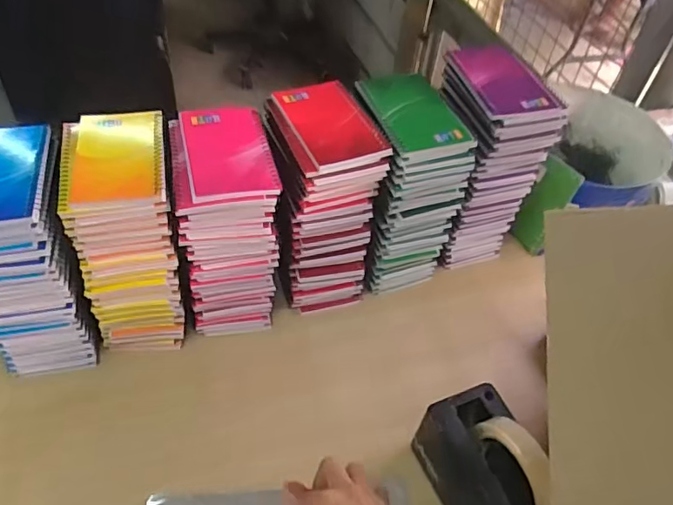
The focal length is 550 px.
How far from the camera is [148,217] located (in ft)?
1.645

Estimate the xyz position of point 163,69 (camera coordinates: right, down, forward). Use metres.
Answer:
(-0.695, -0.736, 2.179)

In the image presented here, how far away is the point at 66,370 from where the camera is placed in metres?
0.619

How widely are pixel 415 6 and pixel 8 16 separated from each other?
1501 mm

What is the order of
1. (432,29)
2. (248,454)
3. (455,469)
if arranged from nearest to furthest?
1. (455,469)
2. (248,454)
3. (432,29)

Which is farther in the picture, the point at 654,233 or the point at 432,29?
the point at 432,29

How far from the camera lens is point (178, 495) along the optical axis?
0.545m

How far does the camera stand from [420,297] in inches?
29.71

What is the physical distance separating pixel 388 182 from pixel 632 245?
237 mm

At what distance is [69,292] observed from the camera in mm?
538

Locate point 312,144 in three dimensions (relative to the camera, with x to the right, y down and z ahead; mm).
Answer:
(-24, -110, 559)

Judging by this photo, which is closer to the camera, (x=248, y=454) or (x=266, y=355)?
(x=248, y=454)

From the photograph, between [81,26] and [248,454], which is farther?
[81,26]

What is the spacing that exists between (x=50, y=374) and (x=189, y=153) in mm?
309

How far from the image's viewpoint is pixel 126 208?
487 millimetres

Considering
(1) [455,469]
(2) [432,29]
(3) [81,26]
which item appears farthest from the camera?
(2) [432,29]

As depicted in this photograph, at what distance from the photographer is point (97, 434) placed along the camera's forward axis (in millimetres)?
571

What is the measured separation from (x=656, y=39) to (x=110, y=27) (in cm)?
176.0

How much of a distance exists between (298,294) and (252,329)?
71 mm

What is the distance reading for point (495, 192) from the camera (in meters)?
0.697

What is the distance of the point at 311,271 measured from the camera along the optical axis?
660mm

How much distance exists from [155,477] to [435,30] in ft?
6.553

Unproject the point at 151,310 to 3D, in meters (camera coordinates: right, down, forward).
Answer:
(-0.205, 0.064, 0.600)
